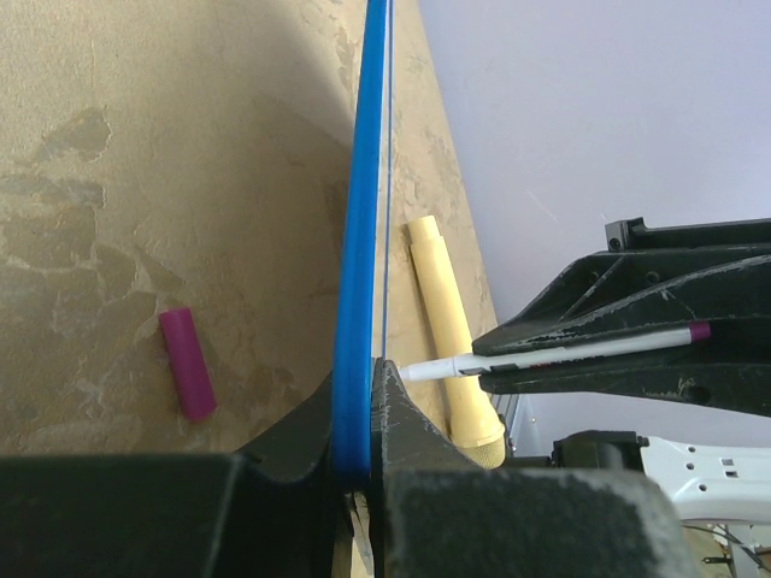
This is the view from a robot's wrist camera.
What's the span of the purple cap along its longest direction? (Unit: inches)
1.7 inches
